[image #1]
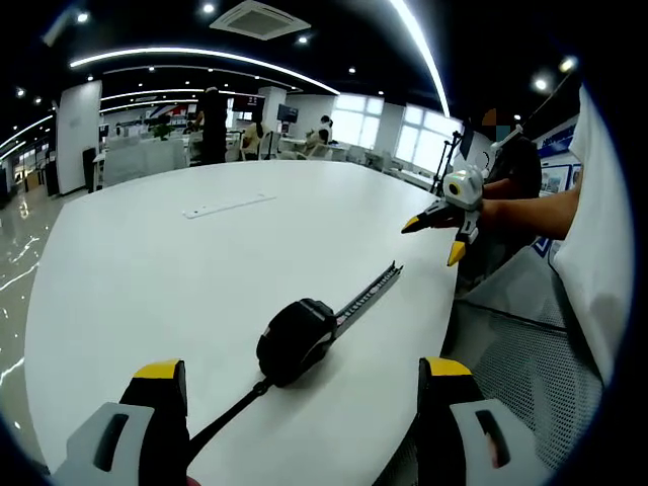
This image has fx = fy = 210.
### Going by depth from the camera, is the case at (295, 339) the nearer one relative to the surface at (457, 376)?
No

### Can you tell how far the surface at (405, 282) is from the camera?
40.3 centimeters

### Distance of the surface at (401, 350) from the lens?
26.2 centimeters

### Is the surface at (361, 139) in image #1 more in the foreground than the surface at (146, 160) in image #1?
No

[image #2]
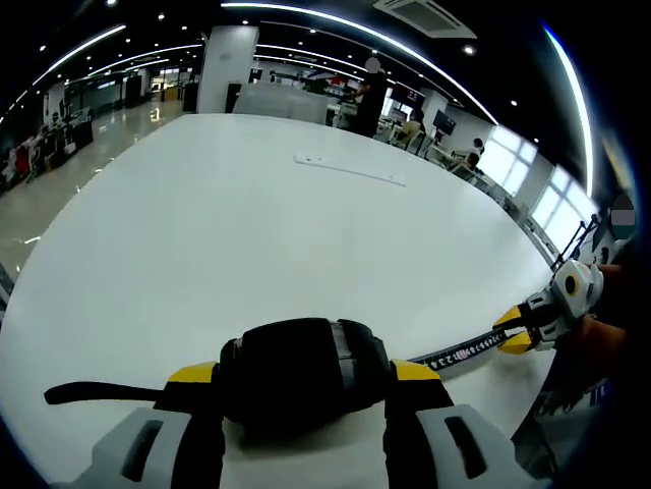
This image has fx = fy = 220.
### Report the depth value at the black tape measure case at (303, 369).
7.7 centimeters

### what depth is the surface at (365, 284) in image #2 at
22.5 centimeters

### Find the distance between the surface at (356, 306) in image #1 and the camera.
31.6 centimeters

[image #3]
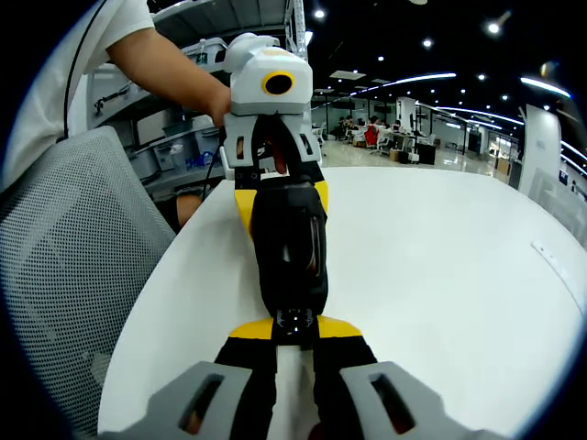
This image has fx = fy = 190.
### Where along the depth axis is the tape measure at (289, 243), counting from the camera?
11.2 centimeters

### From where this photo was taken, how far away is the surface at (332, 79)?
471.5 centimeters

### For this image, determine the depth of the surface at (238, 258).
19.7 centimeters

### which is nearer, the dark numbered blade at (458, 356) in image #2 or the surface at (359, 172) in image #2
The dark numbered blade at (458, 356) in image #2

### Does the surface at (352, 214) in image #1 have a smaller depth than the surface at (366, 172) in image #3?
No

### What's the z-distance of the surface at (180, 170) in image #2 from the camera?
30.4 centimeters

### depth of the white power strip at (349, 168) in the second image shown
48.0 centimeters

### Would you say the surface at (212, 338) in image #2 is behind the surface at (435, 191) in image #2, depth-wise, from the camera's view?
No

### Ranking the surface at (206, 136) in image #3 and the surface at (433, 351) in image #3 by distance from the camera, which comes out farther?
The surface at (206, 136) in image #3

